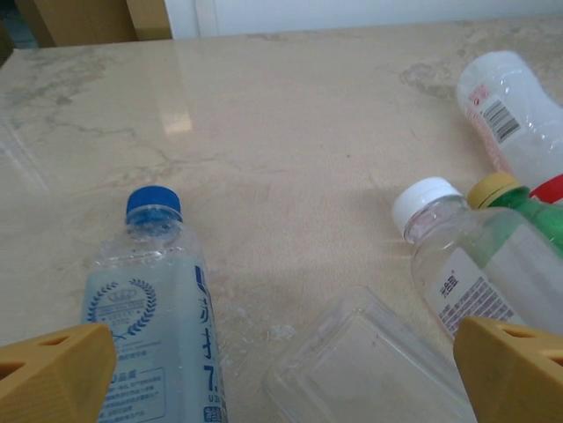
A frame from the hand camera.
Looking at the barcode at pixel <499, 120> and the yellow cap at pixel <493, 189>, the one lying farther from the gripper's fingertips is the barcode.
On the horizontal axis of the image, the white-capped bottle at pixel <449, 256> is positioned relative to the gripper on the right.
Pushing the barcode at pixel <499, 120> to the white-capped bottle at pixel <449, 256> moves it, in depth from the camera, closer
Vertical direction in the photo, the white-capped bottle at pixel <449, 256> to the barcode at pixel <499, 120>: up.
